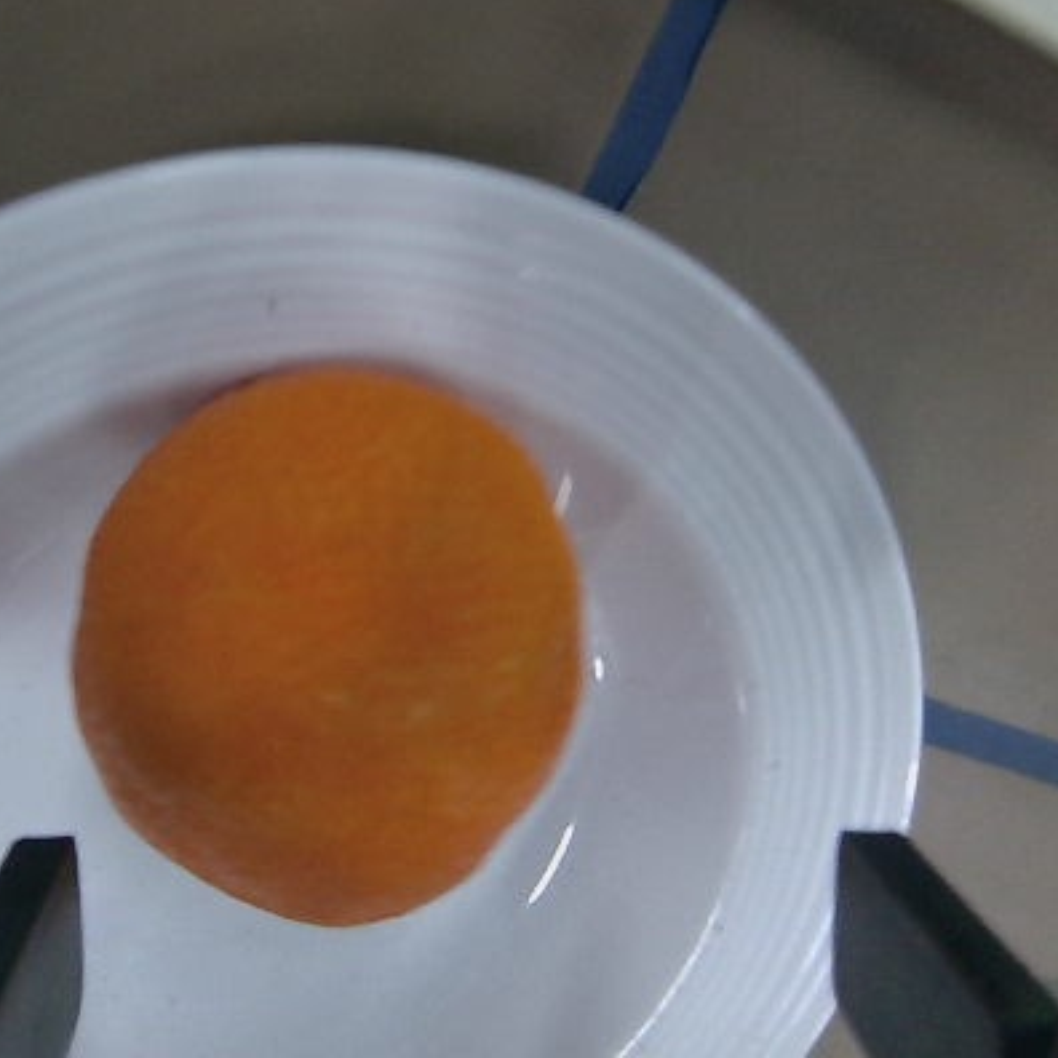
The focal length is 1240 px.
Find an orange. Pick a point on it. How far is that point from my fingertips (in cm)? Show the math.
Where the fingertips would meet: pixel (444, 864), depth ≈ 16.0 cm
Orange: pixel (327, 637), depth ≈ 17.3 cm
Ahead = object depth - fingertip depth = 17.3 - 16.0 = 1.3 cm
Right of the fingertips ≈ -1.6 cm
Down from the fingertips ≈ -2.7 cm
Total distance = sqrt(ahead^2 + right^2 + down^2) = sqrt(1.3^2 + (-1.6)^2 + (-2.7)^2) = 3.4 cm
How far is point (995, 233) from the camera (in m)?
0.24
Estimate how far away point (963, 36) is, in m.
0.23
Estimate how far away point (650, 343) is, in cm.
19.7
